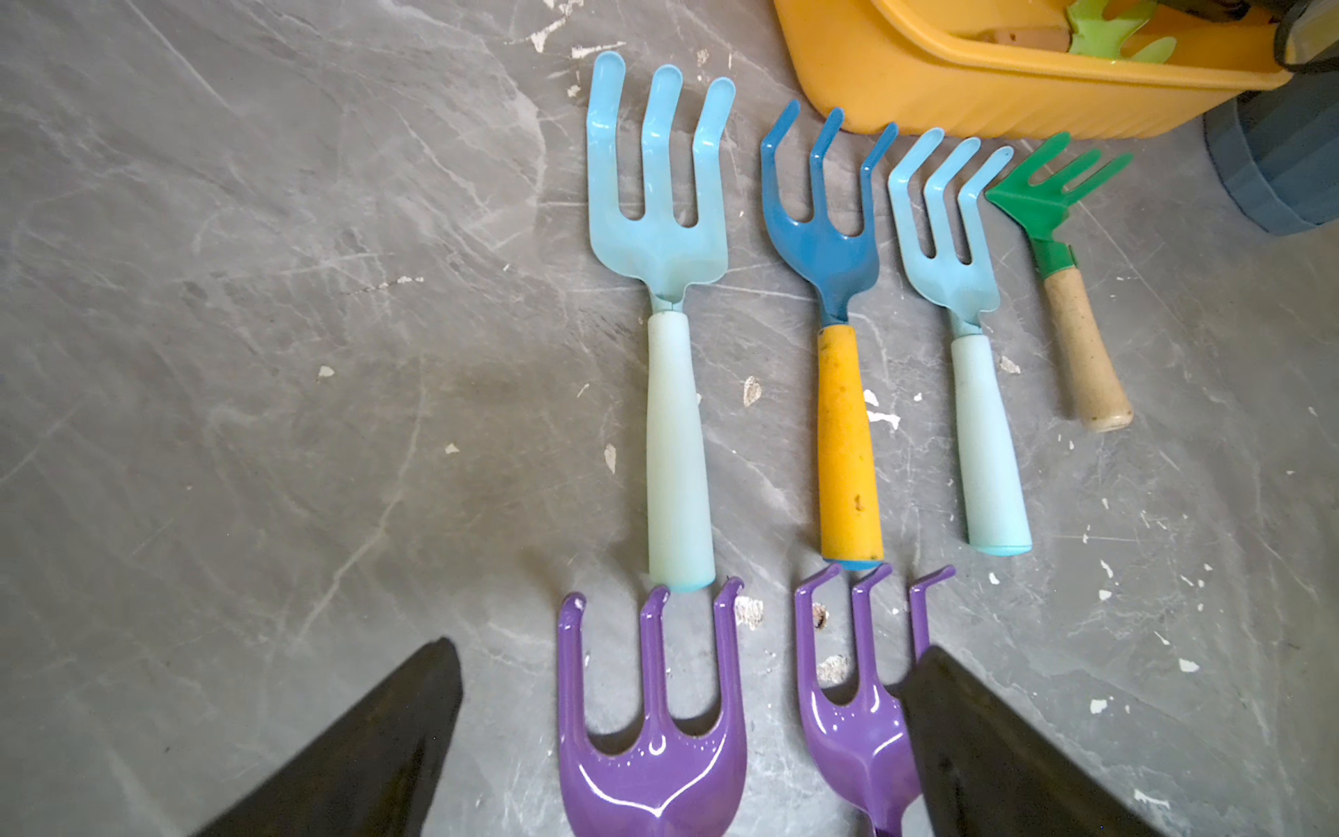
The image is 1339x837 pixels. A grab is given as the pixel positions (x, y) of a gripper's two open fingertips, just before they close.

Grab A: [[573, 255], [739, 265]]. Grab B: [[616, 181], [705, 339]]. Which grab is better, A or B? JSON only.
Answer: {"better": "A", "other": "slips"}

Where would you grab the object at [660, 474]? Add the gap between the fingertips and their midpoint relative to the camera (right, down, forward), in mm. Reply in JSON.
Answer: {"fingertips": [[619, 342], [704, 344]], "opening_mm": 38, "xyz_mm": [-4, -25, 204]}

